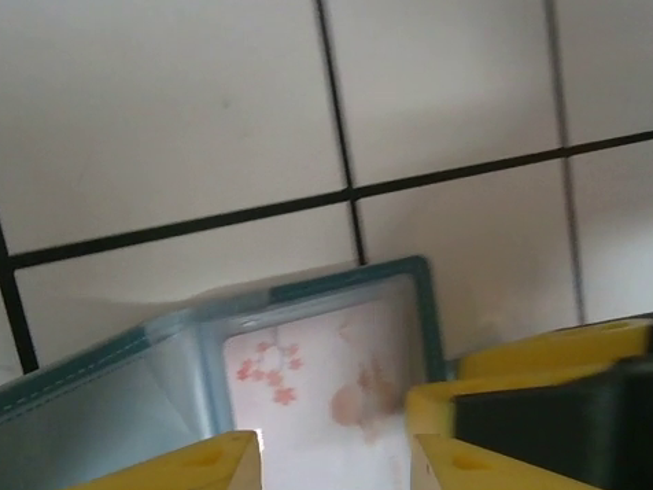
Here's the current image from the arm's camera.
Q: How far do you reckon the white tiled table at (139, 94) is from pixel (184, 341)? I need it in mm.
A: 68 mm
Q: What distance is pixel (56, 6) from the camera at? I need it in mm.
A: 136 mm
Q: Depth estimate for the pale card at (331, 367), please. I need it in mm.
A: 169 mm
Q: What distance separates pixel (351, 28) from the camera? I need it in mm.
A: 173 mm
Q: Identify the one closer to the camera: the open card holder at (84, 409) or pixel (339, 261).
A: the open card holder at (84, 409)
